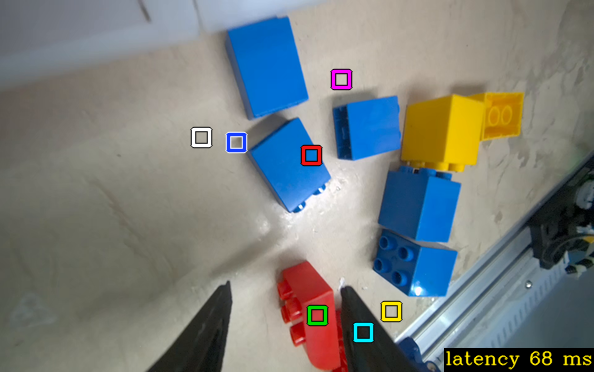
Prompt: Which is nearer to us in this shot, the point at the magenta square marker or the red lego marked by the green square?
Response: the red lego marked by the green square

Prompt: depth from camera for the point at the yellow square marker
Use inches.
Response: 6.9 inches

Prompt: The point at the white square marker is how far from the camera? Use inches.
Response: 4.3 inches

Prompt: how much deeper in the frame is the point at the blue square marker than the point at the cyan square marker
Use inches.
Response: 1.9 inches

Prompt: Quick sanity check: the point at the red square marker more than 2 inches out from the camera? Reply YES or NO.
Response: YES

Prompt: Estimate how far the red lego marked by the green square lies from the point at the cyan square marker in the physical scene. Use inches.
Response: 1.9 inches

